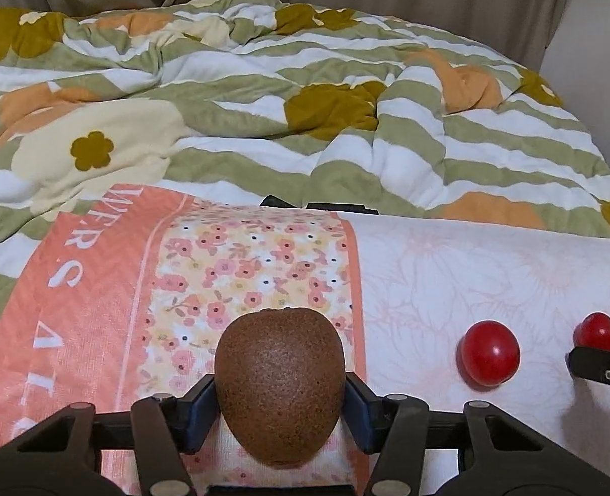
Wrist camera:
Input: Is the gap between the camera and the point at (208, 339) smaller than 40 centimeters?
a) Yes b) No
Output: a
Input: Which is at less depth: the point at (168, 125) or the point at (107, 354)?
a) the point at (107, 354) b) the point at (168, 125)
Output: a
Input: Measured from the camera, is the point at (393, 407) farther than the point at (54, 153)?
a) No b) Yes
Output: a
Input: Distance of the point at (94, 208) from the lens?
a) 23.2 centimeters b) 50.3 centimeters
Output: a
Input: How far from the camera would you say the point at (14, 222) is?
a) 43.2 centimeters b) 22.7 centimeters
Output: a
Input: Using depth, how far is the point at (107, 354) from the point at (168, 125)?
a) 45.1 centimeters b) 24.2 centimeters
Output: a
